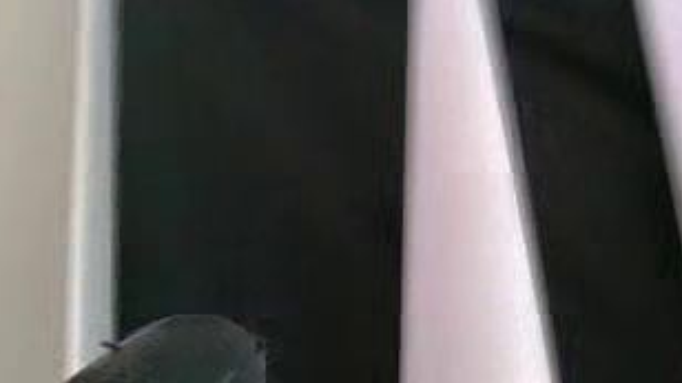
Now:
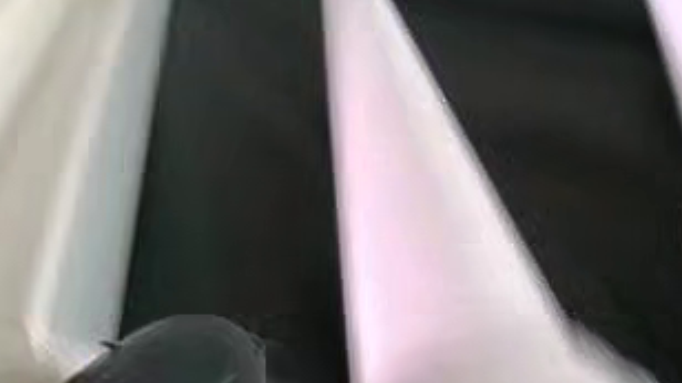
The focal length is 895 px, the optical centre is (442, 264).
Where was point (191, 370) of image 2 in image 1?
on the gripper
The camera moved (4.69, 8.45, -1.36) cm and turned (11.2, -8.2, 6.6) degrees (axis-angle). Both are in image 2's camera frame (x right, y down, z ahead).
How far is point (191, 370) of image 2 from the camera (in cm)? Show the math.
Match in image 1: it moves with the camera, so can't triangulate
Depth by eye: about 8.4 cm
